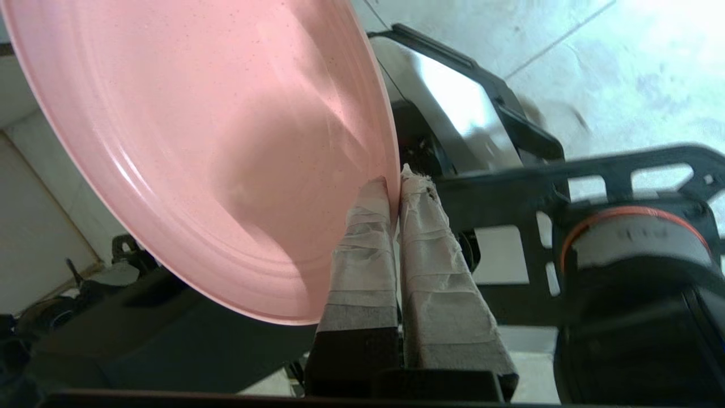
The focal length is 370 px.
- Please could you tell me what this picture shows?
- It shows a close-up view of a gripper's taped fingers at the rim of a pink plate, with black and grey machinery and a pale floor behind.
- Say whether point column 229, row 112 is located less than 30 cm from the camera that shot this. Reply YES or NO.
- YES
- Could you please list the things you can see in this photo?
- I can see a pink plate, two gripper fingers wrapped in pale tape, black and grey mechanical parts, and a light floor.
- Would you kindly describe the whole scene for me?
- A gripper with two tape-wrapped fingers is at the edge of a shiny pink plate, which fills much of the upper left. Black and grey mechanical parts, including a black frame with cut-out slots, are on the right. A pale floor shows behind them, and some dark, blurry objects are at the far left.
